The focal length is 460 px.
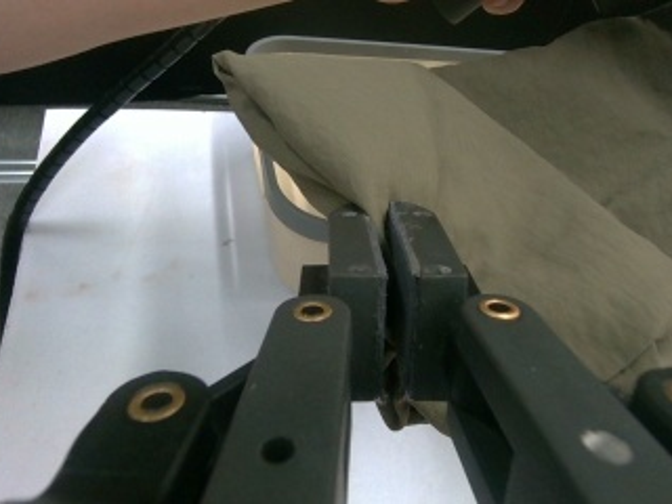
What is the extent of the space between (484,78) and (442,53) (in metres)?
0.21

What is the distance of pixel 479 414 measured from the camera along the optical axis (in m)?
0.07

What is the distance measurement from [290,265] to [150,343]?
97 mm

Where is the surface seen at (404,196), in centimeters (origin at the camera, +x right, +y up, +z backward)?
(2.0, 1.6, -13.1)

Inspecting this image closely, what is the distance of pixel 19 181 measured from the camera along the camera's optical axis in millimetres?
1161

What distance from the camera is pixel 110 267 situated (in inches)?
12.00

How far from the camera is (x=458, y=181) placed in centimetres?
15.6

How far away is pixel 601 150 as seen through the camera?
0.19 metres

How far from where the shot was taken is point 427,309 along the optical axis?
0.08 meters

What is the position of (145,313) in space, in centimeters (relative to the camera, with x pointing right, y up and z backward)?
(-11.9, -3.9, -28.9)

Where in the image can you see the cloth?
(490, 190)

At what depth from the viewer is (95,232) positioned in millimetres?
320

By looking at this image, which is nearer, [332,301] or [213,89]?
[332,301]

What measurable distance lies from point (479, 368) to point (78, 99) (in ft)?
4.62

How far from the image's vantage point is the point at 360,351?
86 millimetres

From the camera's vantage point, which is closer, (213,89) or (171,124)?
(171,124)

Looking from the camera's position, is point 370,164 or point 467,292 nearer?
point 467,292
